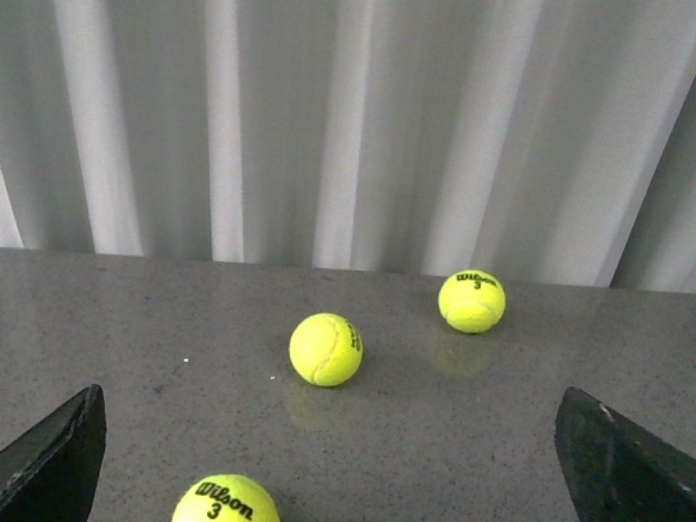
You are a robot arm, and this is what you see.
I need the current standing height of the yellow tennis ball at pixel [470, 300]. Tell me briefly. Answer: It's 0.059 meters tall.
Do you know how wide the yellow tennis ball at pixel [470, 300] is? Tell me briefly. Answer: 0.067 meters
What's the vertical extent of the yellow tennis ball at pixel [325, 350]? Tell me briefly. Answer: Its top is 0.064 meters up.
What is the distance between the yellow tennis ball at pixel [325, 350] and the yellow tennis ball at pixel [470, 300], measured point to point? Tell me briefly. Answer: Straight line: 0.190 meters.
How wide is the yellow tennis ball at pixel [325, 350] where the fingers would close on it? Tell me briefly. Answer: It's about 0.064 meters across.
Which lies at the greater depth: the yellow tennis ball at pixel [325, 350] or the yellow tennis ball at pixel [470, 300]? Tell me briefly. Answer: The more distant is the yellow tennis ball at pixel [470, 300].
